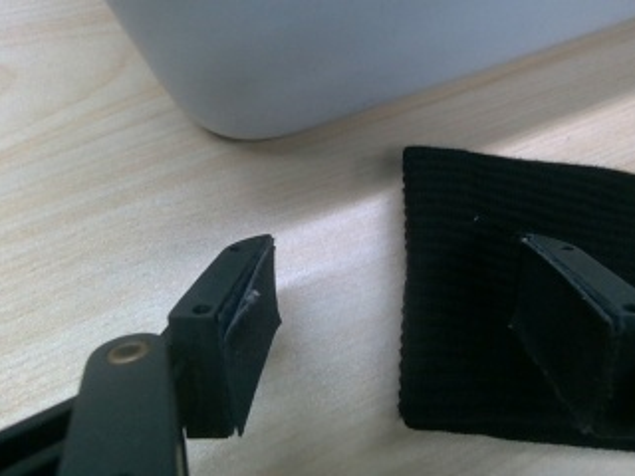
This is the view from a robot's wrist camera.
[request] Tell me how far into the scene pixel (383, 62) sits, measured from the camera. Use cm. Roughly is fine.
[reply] 12 cm.
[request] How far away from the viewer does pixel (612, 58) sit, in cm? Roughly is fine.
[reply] 15 cm.
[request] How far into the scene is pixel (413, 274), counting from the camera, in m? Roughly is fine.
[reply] 0.12 m.
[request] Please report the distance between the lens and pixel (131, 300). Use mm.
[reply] 124 mm.
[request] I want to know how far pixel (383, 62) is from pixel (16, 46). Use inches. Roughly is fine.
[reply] 5 in.
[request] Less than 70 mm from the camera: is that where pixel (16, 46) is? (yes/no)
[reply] No.
